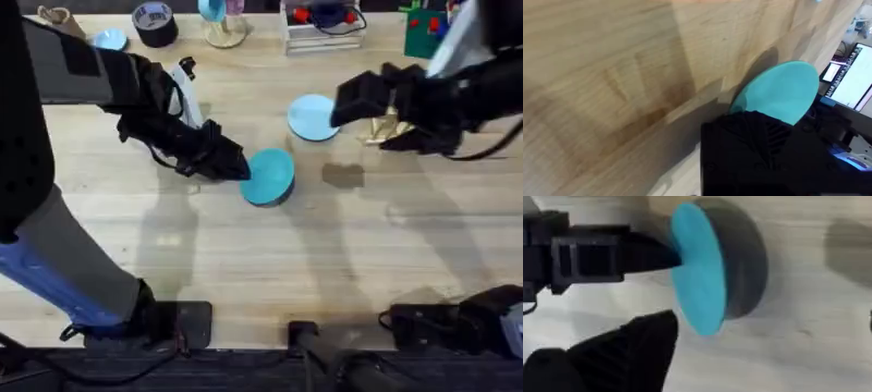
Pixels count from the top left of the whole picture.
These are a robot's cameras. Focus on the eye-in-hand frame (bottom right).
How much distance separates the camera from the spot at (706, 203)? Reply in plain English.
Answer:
14.9 inches or so.
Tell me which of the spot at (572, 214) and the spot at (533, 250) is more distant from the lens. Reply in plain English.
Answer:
The spot at (572, 214) is farther.
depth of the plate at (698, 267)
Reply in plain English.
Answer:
14.7 inches.
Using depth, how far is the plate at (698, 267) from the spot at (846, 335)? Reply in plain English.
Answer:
Around 5.4 inches.
